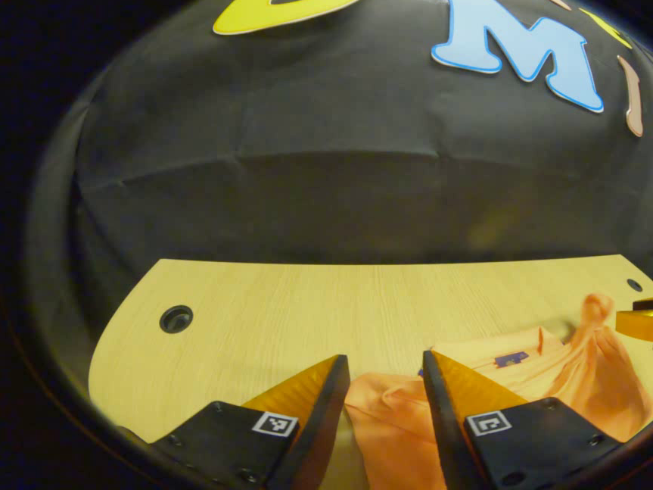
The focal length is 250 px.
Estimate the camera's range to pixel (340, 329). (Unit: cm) Roughly 25.7 cm.
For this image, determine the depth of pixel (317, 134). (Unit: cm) Maybe 32.0 cm.
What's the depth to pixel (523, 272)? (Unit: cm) The depth is 30.1 cm.
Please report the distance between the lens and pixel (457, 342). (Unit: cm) It's roughly 21.4 cm from the lens.
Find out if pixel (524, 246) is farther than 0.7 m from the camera no
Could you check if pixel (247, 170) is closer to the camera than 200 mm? no
